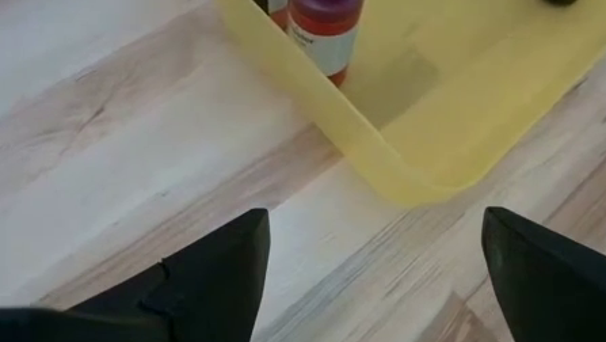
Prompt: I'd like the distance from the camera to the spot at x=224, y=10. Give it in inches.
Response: Depth: 10.2 inches.

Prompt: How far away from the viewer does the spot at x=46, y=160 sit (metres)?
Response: I'd estimate 0.238 metres.

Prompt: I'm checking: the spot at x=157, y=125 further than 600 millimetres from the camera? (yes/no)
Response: No.

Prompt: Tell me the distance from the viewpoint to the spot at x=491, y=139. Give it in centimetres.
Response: It's roughly 25.0 centimetres from the lens.

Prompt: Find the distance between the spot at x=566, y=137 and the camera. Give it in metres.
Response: I'd estimate 0.252 metres.

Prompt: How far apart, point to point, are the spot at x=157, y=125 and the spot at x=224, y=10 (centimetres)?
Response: Close to 7.8 centimetres.

